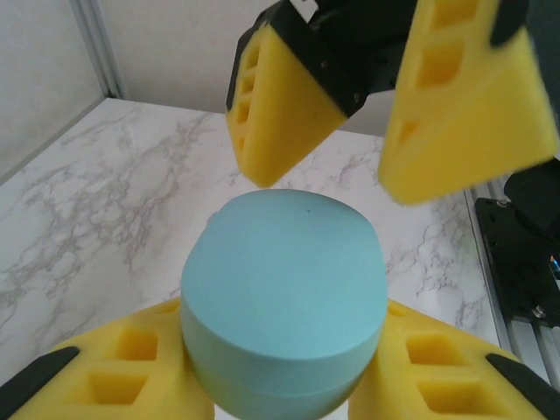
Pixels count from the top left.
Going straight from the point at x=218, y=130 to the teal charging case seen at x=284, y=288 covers 61.6 cm.
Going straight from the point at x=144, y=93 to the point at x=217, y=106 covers 17.4 cm.
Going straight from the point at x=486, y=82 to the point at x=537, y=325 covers 43.4 cm.
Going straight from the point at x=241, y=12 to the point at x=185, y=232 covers 41.6 cm.
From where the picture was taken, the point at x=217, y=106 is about 75.1 cm away.
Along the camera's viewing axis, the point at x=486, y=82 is 6.4 cm out.
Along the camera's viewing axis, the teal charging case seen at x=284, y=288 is 5.7 cm out.
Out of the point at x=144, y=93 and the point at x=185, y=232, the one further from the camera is the point at x=144, y=93.
